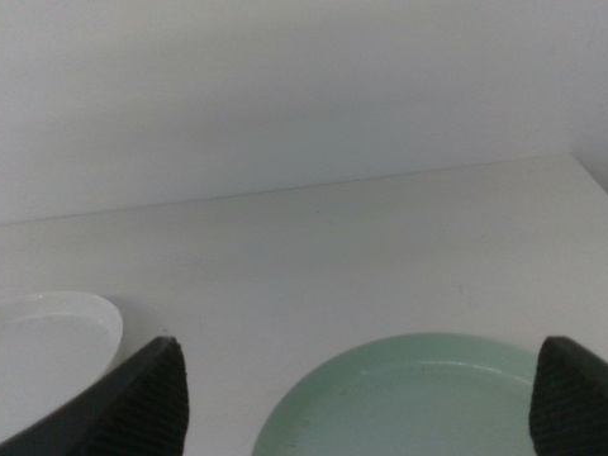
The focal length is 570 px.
1. If I'm the end effector, what's the offset to the green bowl at (417, 393) from my fingertips? I need it in m. No need to be exact.
right by 0.05, down by 0.14, forward by 0.19
